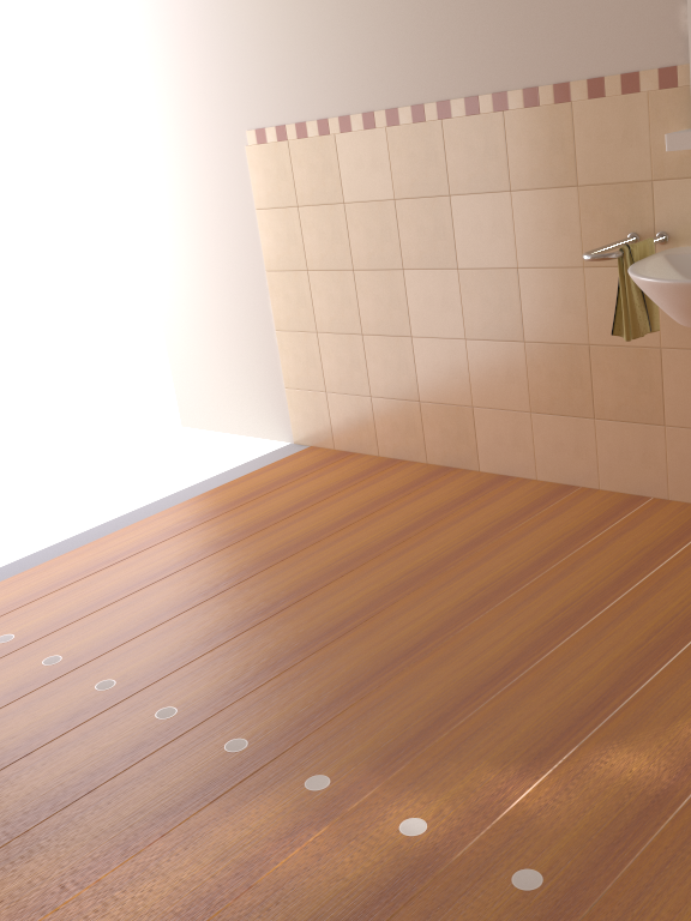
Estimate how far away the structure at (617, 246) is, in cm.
327.2
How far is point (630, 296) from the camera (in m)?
3.227
